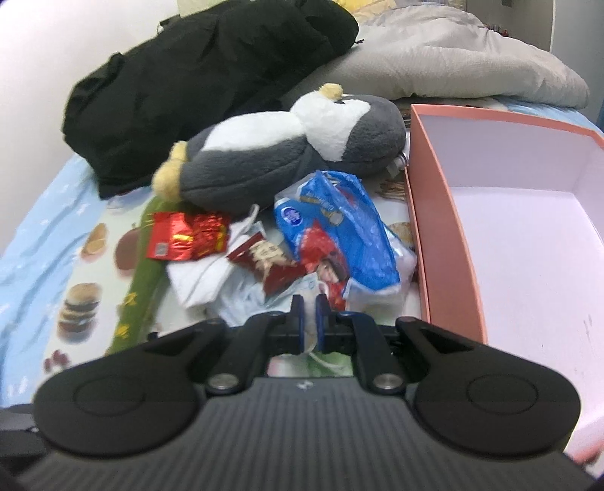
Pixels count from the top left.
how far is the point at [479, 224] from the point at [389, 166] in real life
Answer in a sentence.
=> The point at [389, 166] and the point at [479, 224] are 5.4 inches apart.
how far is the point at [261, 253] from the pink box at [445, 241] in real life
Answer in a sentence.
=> The pink box at [445, 241] and the point at [261, 253] are 6.3 inches apart.
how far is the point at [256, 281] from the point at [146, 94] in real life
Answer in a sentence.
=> The point at [146, 94] and the point at [256, 281] are 16.3 inches apart.
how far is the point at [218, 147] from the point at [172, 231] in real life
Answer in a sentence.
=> The point at [172, 231] and the point at [218, 147] are 4.2 inches apart.
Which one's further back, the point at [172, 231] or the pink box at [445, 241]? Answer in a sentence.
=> Seen from the camera, of the point at [172, 231] and the pink box at [445, 241] the further one is the point at [172, 231].
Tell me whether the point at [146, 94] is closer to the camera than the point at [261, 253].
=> No.
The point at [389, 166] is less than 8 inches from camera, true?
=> No.
